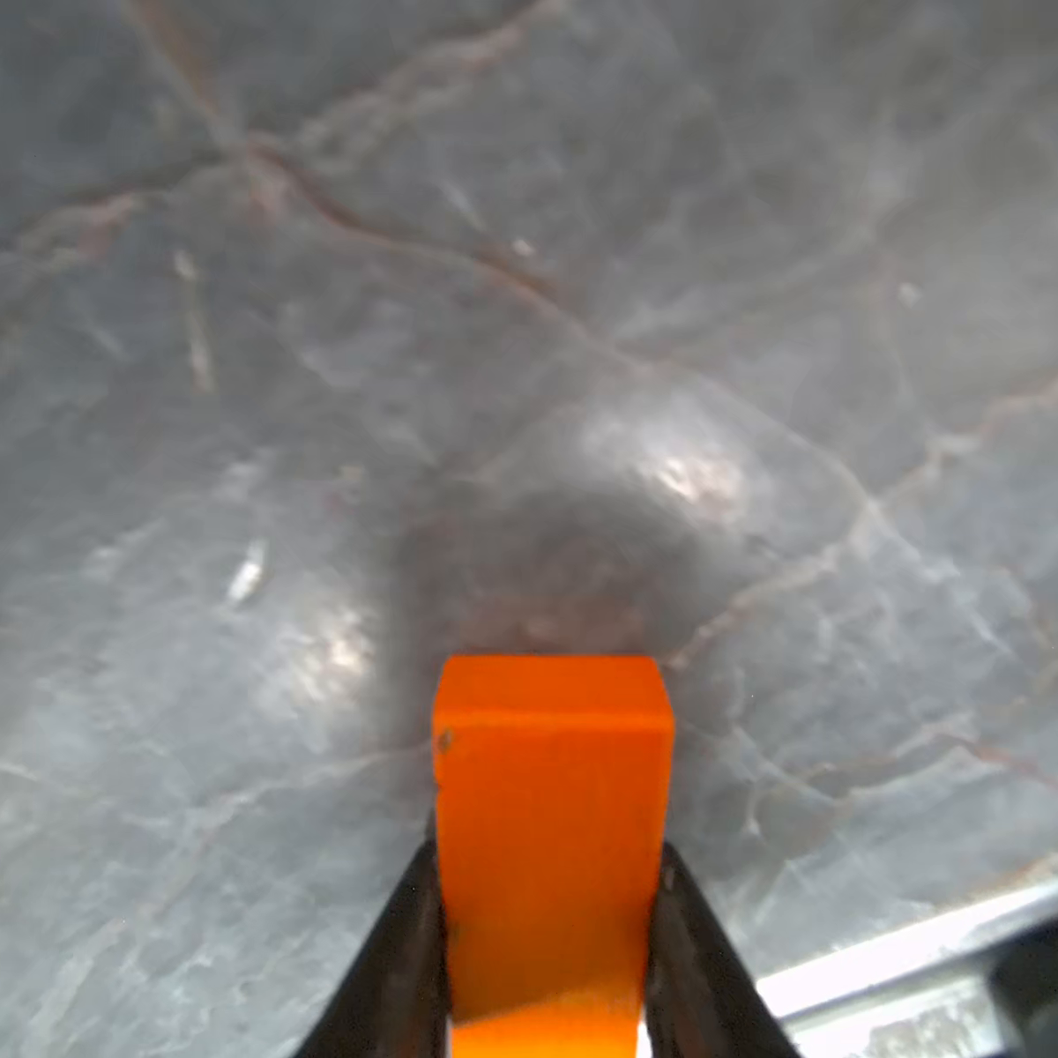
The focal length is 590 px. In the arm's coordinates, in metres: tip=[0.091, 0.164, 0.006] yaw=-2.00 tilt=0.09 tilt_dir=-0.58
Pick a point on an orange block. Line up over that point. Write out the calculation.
Orange block: at (552, 778)
Where the gripper would land: (564, 868)
Offset right in the picture ≈ -0.001 m
Offset up in the picture ≈ 0.029 m
Picture right, in the arm's axes = (cos(yaw), sin(yaw)) = (cos(-2.00), sin(-2.00)) = (-0.416, -0.909)
Picture up, in the arm's axes = (-sin(yaw), cos(yaw)) = (0.909, -0.416)
Move = offset right * picture right + offset up * picture up = -0.001 * (-0.416, -0.909) + 0.029 * (0.909, -0.416) = (0.027, -0.011) m
New position = tip + move = (0.091, 0.164) + (0.027, -0.011) = (0.118, 0.153) m
Distance to move = sqrt(0.027^2 + (-0.011)^2) = 0.029 m
Lined up before moving (within 0.02 m)? 0.029 >= 0.02, so no
